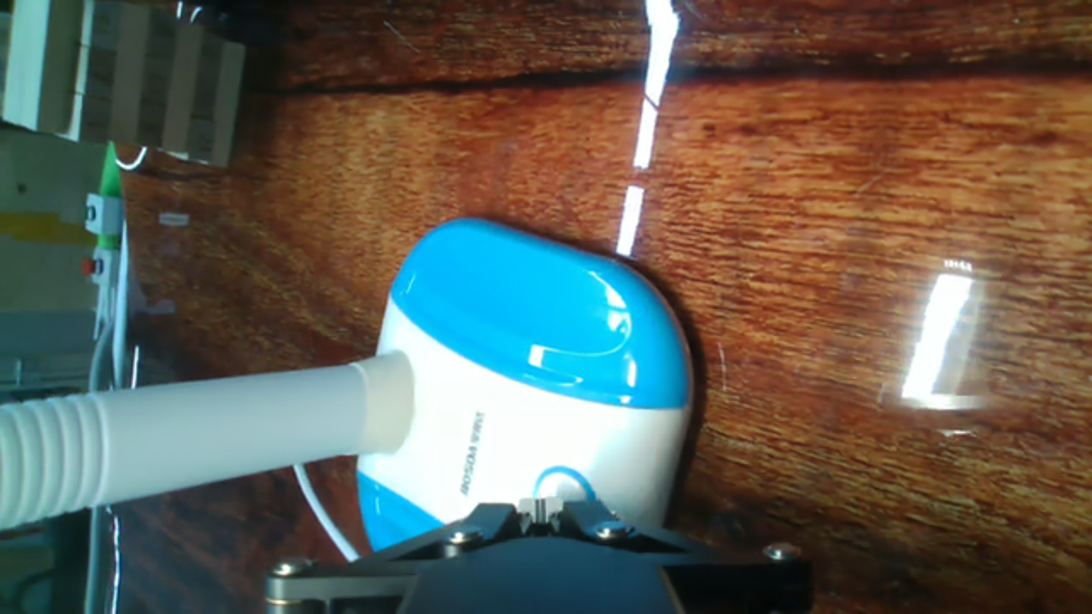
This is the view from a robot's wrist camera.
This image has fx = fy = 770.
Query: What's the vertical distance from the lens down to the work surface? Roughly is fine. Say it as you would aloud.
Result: two hundred fifty-five millimetres
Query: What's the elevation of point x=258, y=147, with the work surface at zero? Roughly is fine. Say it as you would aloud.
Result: zero millimetres
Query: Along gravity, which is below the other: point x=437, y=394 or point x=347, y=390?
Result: point x=437, y=394
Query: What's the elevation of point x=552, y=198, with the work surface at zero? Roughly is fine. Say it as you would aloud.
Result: zero millimetres
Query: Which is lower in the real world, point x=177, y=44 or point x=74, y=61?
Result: point x=177, y=44
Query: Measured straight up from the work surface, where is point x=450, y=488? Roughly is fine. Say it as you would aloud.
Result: thirty-six millimetres
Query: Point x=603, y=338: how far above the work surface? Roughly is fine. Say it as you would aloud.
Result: twenty-eight millimetres
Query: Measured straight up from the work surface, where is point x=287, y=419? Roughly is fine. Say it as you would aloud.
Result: ninety-two millimetres
